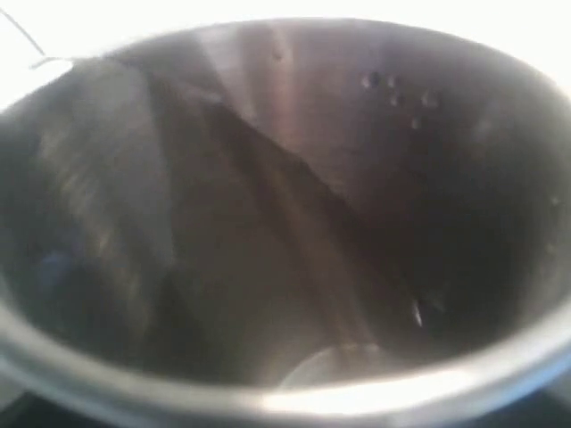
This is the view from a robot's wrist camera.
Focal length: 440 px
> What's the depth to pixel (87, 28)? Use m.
0.374 m
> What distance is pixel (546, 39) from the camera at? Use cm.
38.2 cm
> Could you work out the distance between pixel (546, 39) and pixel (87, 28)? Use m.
0.391 m
